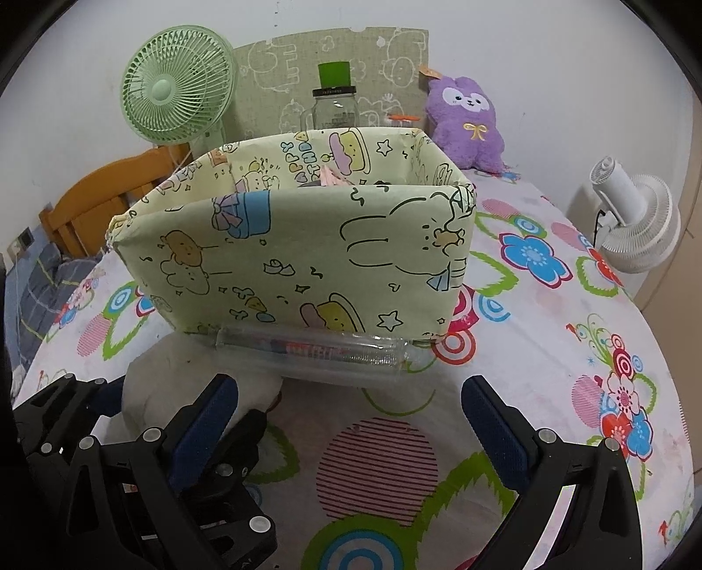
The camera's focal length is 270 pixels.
I'd like the distance from the camera to the point at (289, 432). -> approx. 5.0 inches
Quick one: depth of the point at (237, 157)? -> approx. 8.4 inches
So how far away from us is the point at (561, 303) in this picture? -> approx. 6.7 inches
Depth to the point at (501, 505), please. -> approx. 3.4 inches
If I'm looking through this camera, how far away is the point at (486, 479)? -> approx. 3.8 inches
